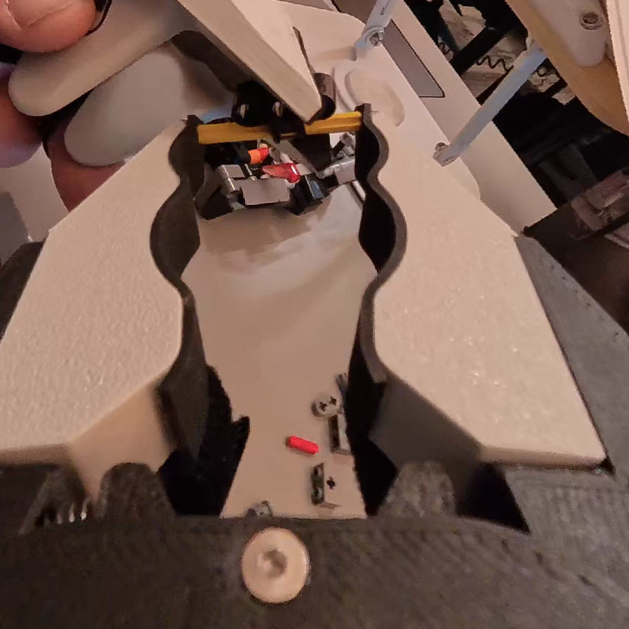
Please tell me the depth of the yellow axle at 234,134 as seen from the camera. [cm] 12.5 centimetres.
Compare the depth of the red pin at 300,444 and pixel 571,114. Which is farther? Pixel 571,114.
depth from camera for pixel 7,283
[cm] 8.2 centimetres.
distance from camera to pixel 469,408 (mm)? 73 millimetres.
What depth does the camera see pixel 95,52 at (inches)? 4.6 inches.
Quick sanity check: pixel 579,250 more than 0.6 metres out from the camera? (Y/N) N.
